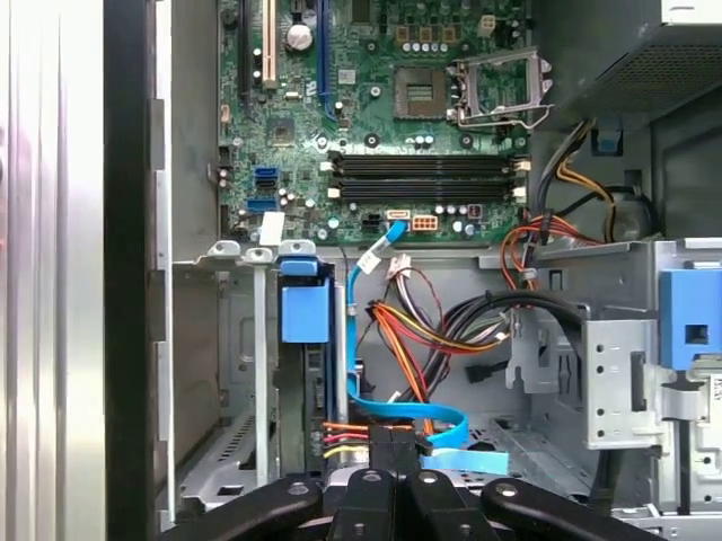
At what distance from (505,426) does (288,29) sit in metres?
0.362

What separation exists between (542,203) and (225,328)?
0.272 m

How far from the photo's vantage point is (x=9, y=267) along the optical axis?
362 mm

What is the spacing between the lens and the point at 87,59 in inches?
14.37

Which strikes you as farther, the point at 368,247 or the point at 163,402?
the point at 368,247

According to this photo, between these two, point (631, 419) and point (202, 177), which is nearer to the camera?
point (631, 419)

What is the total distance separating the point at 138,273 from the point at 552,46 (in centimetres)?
32.2

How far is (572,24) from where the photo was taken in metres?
0.298

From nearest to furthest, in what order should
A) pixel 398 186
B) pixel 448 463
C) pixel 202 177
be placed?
pixel 448 463, pixel 202 177, pixel 398 186

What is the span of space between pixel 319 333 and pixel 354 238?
0.504 feet

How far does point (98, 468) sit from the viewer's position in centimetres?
36.5

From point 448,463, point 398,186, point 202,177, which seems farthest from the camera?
point 398,186

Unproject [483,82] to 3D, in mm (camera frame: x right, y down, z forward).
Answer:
(98, -155, 354)

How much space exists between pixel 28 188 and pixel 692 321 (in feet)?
1.522

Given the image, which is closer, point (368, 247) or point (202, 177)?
point (202, 177)

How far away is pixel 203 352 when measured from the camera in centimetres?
32.3

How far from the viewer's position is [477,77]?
35.3 cm

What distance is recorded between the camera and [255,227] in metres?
0.350

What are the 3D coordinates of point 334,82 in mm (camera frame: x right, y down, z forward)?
(-21, -154, 353)

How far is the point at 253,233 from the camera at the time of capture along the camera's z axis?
34.7 cm

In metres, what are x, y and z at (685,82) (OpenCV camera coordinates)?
(0.204, -0.122, 0.277)

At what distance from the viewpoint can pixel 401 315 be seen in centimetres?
29.8

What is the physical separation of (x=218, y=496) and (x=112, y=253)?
0.411 ft
